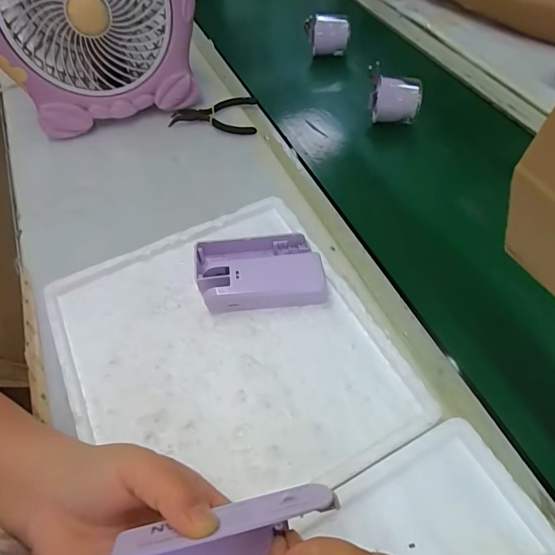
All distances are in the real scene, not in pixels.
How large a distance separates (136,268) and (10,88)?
0.428 meters

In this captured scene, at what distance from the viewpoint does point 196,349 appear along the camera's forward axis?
1.185ft

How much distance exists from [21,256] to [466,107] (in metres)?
0.644

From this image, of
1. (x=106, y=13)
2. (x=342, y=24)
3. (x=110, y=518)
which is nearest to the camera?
(x=110, y=518)

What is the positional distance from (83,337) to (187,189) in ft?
0.740

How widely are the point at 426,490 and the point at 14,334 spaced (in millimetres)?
461

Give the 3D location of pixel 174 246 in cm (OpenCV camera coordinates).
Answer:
(-10.5, -3.2, 42.4)

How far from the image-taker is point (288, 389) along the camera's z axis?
1.115 feet

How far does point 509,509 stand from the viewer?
277 mm

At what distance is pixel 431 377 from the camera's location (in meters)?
0.360

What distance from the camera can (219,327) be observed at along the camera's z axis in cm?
37.6

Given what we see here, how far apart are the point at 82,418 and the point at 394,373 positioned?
0.250 metres

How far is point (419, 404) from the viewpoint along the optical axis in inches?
12.74

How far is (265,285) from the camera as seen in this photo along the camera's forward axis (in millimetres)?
367

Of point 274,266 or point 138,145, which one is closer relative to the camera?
point 274,266

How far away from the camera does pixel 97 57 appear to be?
1.674 feet

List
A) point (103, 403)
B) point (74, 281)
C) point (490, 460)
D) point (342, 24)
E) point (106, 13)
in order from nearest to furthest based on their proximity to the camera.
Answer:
point (490, 460) < point (103, 403) < point (74, 281) < point (106, 13) < point (342, 24)

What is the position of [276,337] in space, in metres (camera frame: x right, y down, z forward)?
(-0.001, 0.053, 0.367)

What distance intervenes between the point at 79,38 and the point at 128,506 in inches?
20.14

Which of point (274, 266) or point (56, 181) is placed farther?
point (56, 181)

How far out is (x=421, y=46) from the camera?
0.705 meters

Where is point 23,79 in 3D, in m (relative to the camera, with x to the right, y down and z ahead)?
(-0.300, -0.234, 0.491)

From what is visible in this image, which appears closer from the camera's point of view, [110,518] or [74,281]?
[110,518]
